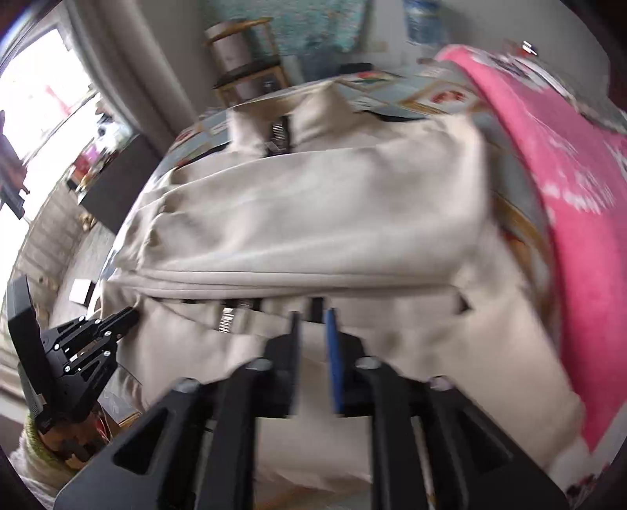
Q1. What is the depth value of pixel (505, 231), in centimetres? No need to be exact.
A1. approx. 15 centimetres

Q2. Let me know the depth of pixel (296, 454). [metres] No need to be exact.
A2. approx. 0.12 metres

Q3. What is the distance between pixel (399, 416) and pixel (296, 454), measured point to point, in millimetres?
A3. approx. 114 millimetres

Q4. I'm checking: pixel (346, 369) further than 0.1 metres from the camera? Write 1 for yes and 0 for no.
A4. 0

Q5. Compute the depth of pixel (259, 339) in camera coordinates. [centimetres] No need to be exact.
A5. approx. 17 centimetres

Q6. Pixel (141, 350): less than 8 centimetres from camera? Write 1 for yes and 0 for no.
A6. 0

